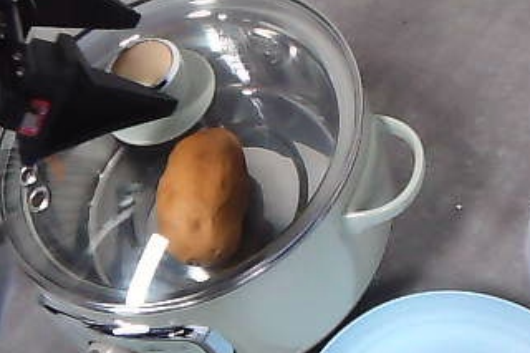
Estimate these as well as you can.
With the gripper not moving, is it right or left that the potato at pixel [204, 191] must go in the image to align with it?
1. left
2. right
2
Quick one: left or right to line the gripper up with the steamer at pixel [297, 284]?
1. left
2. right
2
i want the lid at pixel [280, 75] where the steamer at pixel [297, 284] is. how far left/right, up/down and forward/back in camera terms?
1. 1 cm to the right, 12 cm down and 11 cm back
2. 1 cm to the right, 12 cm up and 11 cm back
1
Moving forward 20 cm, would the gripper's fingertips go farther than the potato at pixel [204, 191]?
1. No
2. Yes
1
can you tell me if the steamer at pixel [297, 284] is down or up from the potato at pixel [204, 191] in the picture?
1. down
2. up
1
